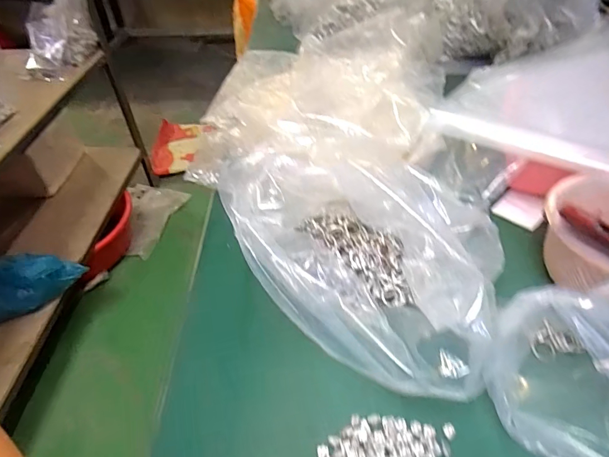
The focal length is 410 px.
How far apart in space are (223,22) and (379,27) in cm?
196.0

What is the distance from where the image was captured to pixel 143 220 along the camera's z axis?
155.6 centimetres

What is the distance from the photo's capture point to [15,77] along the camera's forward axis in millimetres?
1147

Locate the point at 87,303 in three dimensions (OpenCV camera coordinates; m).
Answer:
(-0.695, 0.239, 1.282)

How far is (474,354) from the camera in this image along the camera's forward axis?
0.960ft

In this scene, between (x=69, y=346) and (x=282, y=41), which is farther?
(x=69, y=346)

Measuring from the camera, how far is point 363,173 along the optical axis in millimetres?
346

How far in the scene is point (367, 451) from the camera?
0.322m

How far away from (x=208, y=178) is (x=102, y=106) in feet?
6.582

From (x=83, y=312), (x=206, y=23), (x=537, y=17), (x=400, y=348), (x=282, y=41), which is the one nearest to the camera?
(x=400, y=348)

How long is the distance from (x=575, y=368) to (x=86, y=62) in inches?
52.40

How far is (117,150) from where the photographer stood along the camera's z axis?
152.4 centimetres

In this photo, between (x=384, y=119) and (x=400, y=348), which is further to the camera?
(x=384, y=119)

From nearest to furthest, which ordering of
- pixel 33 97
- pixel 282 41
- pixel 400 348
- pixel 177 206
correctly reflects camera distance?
pixel 400 348 → pixel 282 41 → pixel 33 97 → pixel 177 206

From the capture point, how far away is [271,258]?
328mm

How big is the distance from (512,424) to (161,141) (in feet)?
6.592

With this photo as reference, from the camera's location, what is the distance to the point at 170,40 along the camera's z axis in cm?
259.0

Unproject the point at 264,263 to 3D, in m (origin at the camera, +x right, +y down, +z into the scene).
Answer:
(-0.033, 0.028, 0.327)

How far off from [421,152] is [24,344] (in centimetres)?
103.9

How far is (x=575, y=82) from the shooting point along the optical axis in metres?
0.531

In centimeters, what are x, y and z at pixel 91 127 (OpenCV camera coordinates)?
(-105.5, -49.9, 198.4)

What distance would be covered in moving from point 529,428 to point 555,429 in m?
0.019

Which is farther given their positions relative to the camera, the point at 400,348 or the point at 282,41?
the point at 282,41
